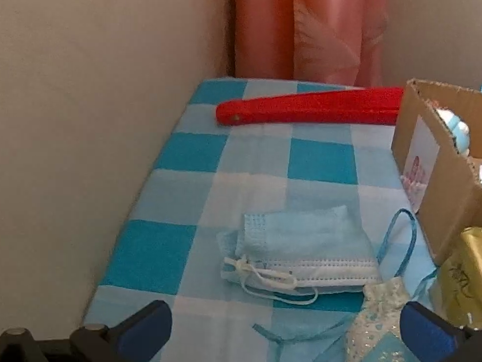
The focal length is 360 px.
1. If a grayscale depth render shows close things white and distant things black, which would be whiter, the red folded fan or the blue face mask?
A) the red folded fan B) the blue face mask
B
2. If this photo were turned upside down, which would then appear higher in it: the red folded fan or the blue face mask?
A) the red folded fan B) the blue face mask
B
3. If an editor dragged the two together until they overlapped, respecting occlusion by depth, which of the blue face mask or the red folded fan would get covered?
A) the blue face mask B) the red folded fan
B
